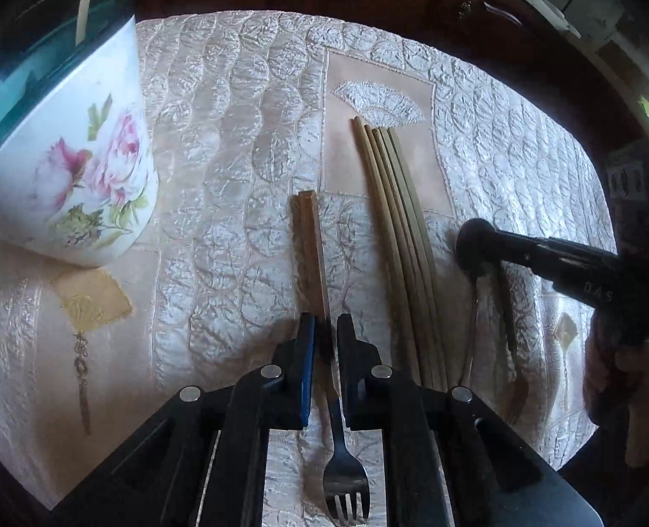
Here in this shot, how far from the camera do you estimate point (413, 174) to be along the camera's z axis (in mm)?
179

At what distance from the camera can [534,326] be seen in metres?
0.16

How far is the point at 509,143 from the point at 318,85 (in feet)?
0.70

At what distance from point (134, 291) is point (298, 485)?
0.449 ft

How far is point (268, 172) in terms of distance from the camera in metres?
0.15

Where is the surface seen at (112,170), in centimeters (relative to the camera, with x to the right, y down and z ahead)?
(-8.8, -3.8, 7.7)

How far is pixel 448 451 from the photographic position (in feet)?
0.17

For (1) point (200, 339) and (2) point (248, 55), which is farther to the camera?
(2) point (248, 55)

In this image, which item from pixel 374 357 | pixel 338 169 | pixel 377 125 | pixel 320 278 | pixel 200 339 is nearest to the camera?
pixel 374 357

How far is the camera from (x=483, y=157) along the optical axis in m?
0.21

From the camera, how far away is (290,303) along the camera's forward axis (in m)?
0.13

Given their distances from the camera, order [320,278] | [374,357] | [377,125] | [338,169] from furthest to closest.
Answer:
[377,125] > [338,169] > [320,278] > [374,357]

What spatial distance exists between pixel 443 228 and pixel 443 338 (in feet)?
0.25

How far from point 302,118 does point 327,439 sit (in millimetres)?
206

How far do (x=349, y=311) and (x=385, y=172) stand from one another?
0.324 ft

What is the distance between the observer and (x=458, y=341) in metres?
0.15

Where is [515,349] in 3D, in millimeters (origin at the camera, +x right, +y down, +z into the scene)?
(146, 67, 154)

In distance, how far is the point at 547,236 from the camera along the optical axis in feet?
0.68

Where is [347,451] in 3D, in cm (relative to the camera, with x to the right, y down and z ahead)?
(1.2, 9.9, 11.2)

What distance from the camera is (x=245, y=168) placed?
6.02 inches

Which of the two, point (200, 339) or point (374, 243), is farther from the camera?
point (374, 243)

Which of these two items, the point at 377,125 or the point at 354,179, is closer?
the point at 354,179

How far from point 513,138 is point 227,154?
290 millimetres
